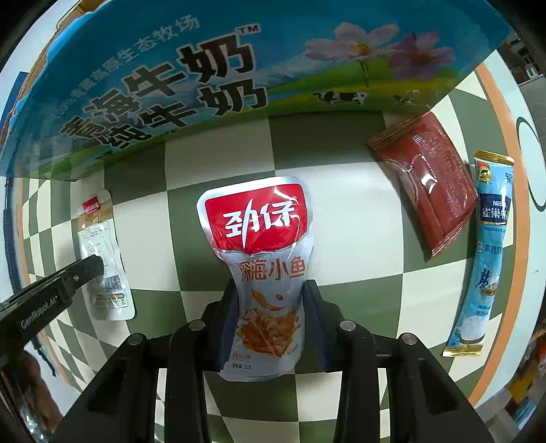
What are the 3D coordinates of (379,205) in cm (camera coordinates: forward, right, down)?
(10.8, 6.2, -1.4)

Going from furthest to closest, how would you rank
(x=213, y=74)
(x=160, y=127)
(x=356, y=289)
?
(x=356, y=289)
(x=160, y=127)
(x=213, y=74)

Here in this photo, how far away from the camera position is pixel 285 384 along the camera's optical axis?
12.5 centimetres

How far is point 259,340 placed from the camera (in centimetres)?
10.0

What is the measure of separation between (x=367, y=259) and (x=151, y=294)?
5.90 inches

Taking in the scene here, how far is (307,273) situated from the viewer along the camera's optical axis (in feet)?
0.383

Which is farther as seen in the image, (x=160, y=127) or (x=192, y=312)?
(x=192, y=312)

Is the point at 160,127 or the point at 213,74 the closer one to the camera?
the point at 213,74

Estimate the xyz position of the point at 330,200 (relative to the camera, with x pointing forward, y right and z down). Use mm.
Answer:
(112, 32, -17)

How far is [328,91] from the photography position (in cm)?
7.8

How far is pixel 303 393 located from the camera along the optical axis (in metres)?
0.123

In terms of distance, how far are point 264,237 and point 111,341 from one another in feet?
0.691

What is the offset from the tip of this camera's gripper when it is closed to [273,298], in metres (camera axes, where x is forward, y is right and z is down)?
(-0.030, 0.000, -0.004)

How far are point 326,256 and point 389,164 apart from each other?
64mm

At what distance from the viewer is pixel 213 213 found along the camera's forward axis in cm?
10.3

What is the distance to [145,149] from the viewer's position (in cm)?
12.0

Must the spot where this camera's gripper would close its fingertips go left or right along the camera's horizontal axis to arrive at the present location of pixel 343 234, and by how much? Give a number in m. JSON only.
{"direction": "right", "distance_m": 0.039}

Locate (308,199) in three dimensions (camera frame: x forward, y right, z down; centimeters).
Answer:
(10.5, 1.9, -1.6)

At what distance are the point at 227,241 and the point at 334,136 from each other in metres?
0.082

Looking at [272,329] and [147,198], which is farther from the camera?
[147,198]

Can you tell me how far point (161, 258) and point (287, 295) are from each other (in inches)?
3.49

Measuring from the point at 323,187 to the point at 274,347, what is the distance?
91 mm

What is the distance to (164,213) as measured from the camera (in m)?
0.126

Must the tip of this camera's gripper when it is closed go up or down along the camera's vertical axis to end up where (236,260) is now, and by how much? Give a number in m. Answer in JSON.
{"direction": "up", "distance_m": 0.022}

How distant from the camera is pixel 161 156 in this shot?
0.398 feet

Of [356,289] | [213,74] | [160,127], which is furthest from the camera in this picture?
[356,289]

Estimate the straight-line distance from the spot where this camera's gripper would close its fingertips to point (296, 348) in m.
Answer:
0.041
